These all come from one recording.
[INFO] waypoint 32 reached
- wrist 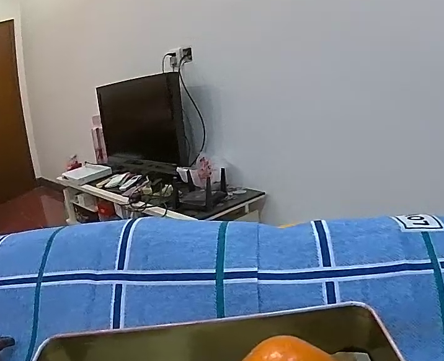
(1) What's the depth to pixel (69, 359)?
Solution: Approximately 0.21 meters.
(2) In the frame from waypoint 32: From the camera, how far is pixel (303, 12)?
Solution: Approximately 1.26 meters.
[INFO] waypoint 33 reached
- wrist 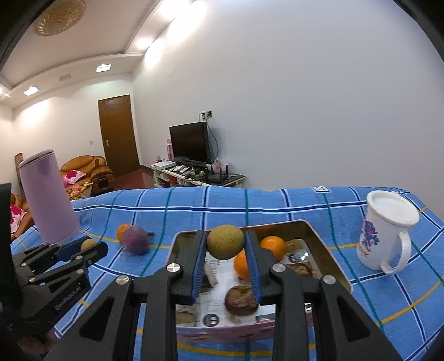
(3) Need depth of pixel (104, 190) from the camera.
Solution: Approximately 2.69 meters.
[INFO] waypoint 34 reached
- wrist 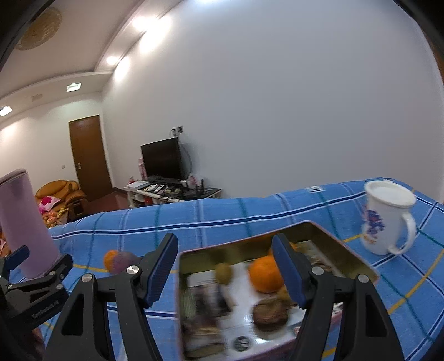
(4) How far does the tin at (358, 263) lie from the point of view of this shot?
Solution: Approximately 0.14 meters.
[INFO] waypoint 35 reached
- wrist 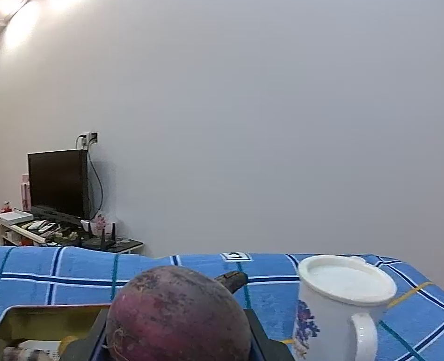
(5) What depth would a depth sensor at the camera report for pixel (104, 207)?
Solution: Approximately 1.72 meters.
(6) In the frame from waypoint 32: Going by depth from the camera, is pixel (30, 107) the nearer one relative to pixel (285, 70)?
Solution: Nope.
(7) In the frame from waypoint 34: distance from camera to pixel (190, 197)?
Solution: Approximately 1.41 meters.
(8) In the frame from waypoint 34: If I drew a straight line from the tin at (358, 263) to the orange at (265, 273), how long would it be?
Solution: Approximately 0.11 meters.
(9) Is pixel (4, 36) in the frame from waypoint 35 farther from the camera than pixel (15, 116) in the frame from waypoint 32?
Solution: Nope.
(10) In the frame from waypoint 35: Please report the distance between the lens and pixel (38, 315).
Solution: Approximately 0.21 meters.
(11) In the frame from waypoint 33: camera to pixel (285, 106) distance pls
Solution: Approximately 1.09 meters.
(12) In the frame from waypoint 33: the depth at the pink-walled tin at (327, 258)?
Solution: Approximately 0.17 meters.
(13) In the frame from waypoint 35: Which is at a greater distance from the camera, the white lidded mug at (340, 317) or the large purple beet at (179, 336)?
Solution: The white lidded mug.
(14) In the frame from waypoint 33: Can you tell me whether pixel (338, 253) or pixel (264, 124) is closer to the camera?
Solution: Pixel (338, 253).
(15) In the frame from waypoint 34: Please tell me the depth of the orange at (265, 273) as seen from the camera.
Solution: Approximately 0.17 meters.
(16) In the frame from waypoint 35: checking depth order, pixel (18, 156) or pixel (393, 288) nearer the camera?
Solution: Pixel (393, 288).
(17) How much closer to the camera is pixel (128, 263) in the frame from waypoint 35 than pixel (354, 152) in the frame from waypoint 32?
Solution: 0.92 meters.
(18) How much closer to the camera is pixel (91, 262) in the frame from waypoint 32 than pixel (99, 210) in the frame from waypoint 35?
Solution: 1.45 meters.
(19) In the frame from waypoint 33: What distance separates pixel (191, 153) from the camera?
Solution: Approximately 1.93 meters.
